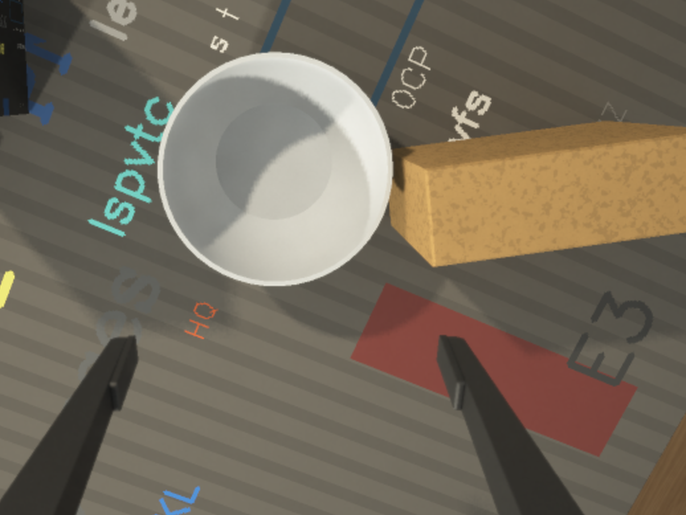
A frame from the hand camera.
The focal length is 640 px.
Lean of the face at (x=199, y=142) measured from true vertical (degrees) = 40
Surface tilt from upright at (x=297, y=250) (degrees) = 29
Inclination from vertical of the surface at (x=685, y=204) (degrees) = 90
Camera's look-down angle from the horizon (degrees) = 74
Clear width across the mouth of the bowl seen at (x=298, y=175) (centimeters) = 7.9
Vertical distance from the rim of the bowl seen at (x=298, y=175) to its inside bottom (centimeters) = 3.5
